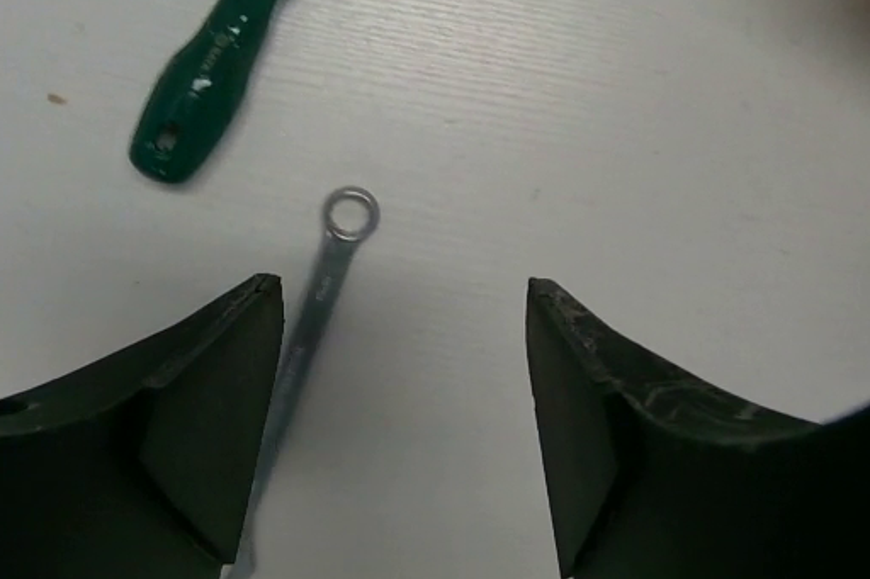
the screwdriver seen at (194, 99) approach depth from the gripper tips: 4.1 inches.
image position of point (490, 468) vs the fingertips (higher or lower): Lower.
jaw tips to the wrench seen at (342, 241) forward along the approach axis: 3.4 inches.
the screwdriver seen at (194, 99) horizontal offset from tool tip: Left by 3.1 inches.
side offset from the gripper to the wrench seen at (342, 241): Left by 1.2 inches.
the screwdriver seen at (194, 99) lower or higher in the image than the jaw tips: Higher.
